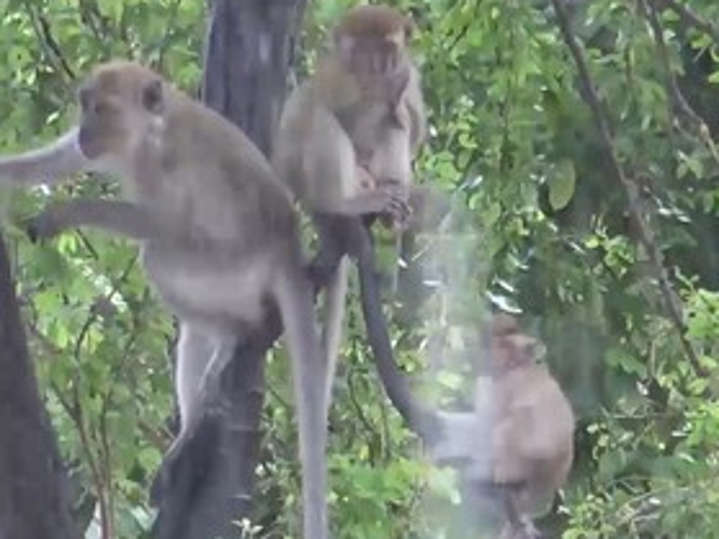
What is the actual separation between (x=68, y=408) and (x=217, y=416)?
86 centimetres

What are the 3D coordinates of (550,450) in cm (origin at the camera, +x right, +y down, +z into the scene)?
(37, 35, 975)

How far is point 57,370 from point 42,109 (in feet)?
2.66

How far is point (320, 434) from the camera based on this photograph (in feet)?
29.1

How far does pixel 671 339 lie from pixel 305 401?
78.9 inches

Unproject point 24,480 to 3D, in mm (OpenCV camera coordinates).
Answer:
(-465, 294, 6988)

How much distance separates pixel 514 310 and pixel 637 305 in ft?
2.36

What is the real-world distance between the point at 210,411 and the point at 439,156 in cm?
196

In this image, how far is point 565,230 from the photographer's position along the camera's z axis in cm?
1154

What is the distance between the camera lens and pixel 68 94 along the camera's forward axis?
392 inches

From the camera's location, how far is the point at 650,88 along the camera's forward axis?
34.0ft

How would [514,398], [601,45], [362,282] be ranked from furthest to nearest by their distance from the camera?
[601,45] > [514,398] > [362,282]

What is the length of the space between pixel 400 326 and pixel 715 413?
82cm

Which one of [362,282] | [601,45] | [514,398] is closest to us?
[362,282]

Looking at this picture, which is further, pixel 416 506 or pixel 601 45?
pixel 601 45

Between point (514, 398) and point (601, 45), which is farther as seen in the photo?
point (601, 45)

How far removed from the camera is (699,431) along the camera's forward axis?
9432 millimetres

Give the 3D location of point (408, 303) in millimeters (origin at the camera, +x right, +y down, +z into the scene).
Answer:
(97, 66, 9970)

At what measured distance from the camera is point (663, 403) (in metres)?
11.7

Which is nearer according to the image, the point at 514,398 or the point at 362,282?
the point at 362,282

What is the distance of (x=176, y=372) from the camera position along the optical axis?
9972mm

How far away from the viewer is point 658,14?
997 cm

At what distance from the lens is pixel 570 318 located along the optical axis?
11.0 metres
